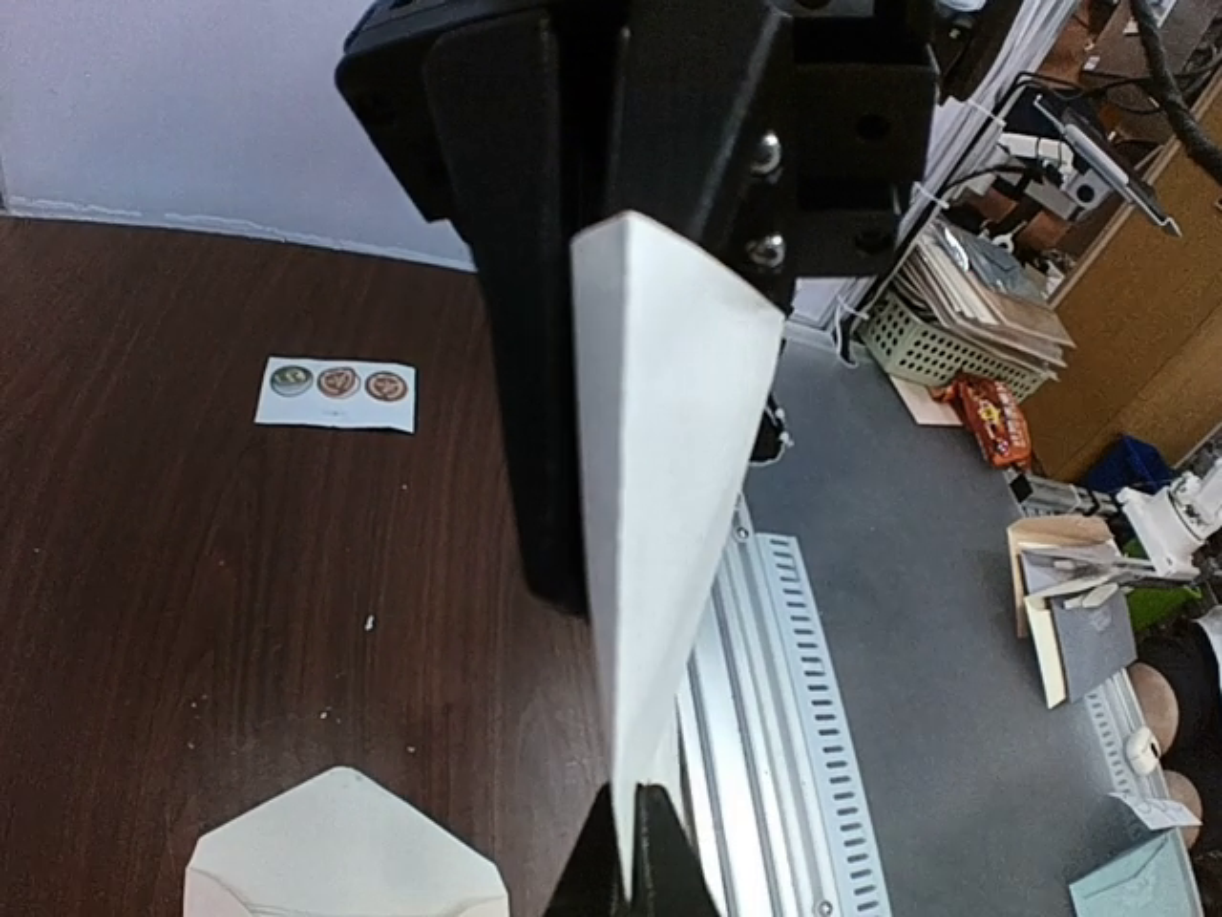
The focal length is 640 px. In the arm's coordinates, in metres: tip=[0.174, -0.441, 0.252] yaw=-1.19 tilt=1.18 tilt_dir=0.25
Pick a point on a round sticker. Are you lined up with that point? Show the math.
Round sticker: pixel (384, 386)
Going straight down, the gripper lands at: (474, 899)
Gap right in the image ≈ -0.118 m
Gap up in the image ≈ 0.327 m
Image right, in the arm's axes = (cos(yaw), sin(yaw)) = (cos(-1.19), sin(-1.19)) = (0.372, -0.928)
Image up, in the arm's axes = (-sin(yaw), cos(yaw)) = (0.928, 0.372)
Move = gap right × image right + gap up × image up = -0.118 × (0.372, -0.928) + 0.327 × (0.928, 0.372) = (0.260, 0.231) m
Goal = tip + move = (0.174, -0.441) + (0.260, 0.231) = (0.434, -0.210) m
Distance to move = √(0.260² + 0.231²) = 0.348 m
Lined up (within 0.02 m)? 0.348 ≥ 0.02, so no
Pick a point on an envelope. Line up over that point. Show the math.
Envelope: pixel (337, 849)
Going straight down, the gripper lands at: (474, 899)
Gap right in the image ≈ -0.070 m
Gap up in the image ≈ 0.013 m
Image right, in the arm's axes = (cos(yaw), sin(yaw)) = (cos(-1.19), sin(-1.19)) = (0.372, -0.928)
Image up, in the arm's axes = (-sin(yaw), cos(yaw)) = (0.928, 0.372)
Move = gap right × image right + gap up × image up = -0.070 × (0.372, -0.928) + 0.013 × (0.928, 0.372) = (-0.014, 0.070) m
Goal = tip + move = (0.174, -0.441) + (-0.014, 0.070) = (0.160, -0.371) m
Distance to move = √((-0.014)² + 0.070²) = 0.071 m
Lined up to begin with (within 0.02 m)? 0.071 ≥ 0.02, so no
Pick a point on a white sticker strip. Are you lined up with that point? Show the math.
White sticker strip: pixel (308, 392)
Going straight down, the gripper lands at: (474, 899)
Gap right in the image ≈ -0.170 m
Gap up in the image ≈ 0.302 m
Image right, in the arm's axes = (cos(yaw), sin(yaw)) = (cos(-1.19), sin(-1.19)) = (0.372, -0.928)
Image up, in the arm's axes = (-sin(yaw), cos(yaw)) = (0.928, 0.372)
Move = gap right × image right + gap up × image up = -0.170 × (0.372, -0.928) + 0.302 × (0.928, 0.372) = (0.217, 0.270) m
Goal = tip + move = (0.174, -0.441) + (0.217, 0.270) = (0.391, -0.171) m
Distance to move = √(0.217² + 0.270²) = 0.346 m
Lined up (within 0.02 m)? 0.346 ≥ 0.02, so no
